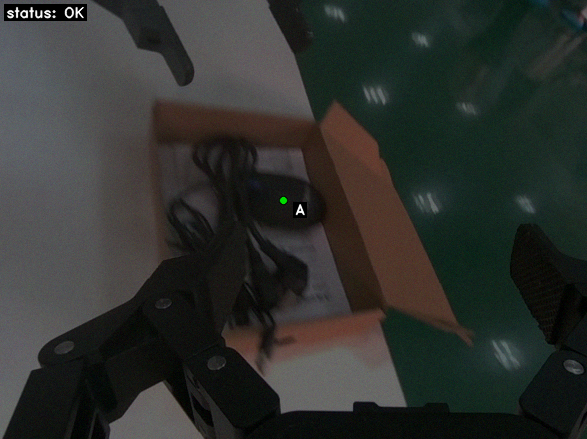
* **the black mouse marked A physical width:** 0.08 metres.
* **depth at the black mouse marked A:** 0.42 metres.
